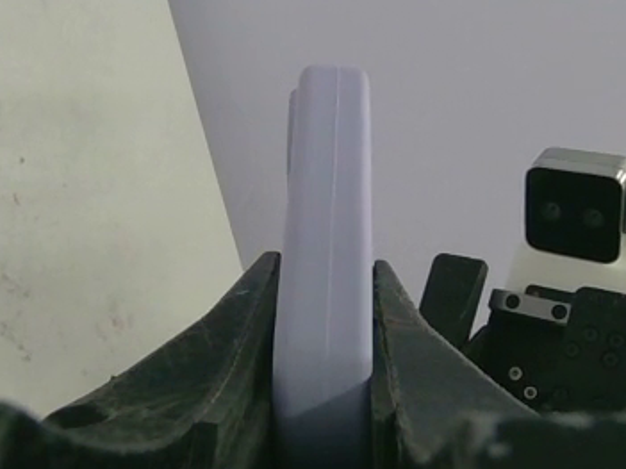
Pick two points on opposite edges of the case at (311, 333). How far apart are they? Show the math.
True size ≈ 1.2 cm
Endpoints: (275, 333), (371, 335)
Size in pixels = sqrt((371 - 275)^2 + (335 - 333)^2) = 96 px
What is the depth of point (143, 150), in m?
0.651
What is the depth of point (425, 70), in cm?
79.7
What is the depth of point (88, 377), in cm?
49.6
